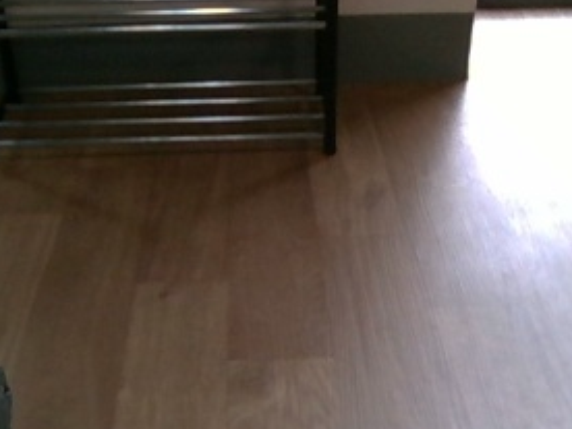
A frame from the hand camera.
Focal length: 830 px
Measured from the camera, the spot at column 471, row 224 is 40in away.
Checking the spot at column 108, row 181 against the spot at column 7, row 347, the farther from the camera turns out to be the spot at column 108, row 181.
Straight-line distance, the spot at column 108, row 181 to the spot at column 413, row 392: 21in.
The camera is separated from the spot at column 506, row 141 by 47in.
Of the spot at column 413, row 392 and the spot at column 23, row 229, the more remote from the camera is the spot at column 23, row 229.
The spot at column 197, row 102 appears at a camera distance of 52in.
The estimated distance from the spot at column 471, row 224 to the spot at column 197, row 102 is 20in.
